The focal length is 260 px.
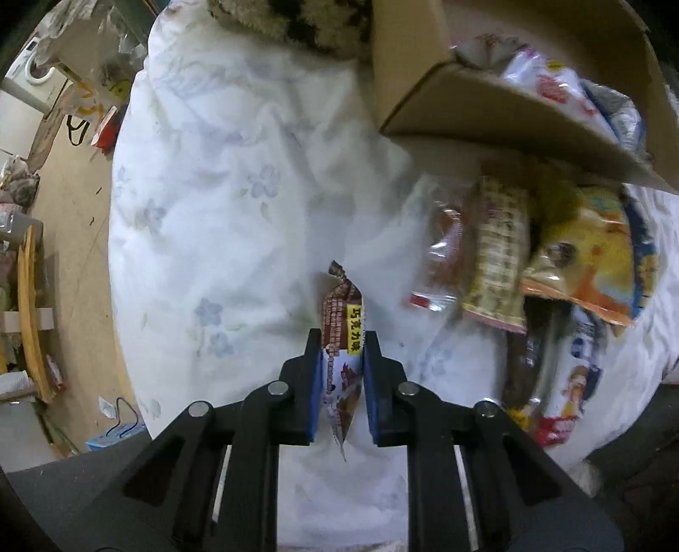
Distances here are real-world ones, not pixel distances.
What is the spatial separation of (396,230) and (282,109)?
101mm

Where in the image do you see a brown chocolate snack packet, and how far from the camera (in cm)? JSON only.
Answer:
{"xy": [342, 323], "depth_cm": 10.6}

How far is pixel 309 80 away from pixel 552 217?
17.0 cm

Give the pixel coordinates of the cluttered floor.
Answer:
(72,221)

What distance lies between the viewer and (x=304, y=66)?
0.14 metres

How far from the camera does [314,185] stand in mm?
131

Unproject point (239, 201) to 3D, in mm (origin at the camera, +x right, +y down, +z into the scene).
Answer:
(-55, -39, 130)

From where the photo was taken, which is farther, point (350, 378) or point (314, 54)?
point (314, 54)

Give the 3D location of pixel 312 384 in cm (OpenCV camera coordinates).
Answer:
(-0.9, 3.7, 8.2)

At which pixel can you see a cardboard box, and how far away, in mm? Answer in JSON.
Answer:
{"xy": [501, 115], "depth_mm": 75}

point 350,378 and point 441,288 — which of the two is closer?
point 350,378

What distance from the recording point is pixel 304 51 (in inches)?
5.38

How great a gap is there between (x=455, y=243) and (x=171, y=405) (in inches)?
7.46

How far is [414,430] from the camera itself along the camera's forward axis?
0.06m

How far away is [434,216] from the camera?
0.424 ft

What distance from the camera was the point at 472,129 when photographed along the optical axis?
10.6 cm

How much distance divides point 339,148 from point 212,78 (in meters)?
0.12

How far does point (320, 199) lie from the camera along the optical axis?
130mm

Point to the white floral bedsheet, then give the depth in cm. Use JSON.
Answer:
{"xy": [221, 212], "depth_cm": 13.0}

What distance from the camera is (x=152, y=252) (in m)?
0.13
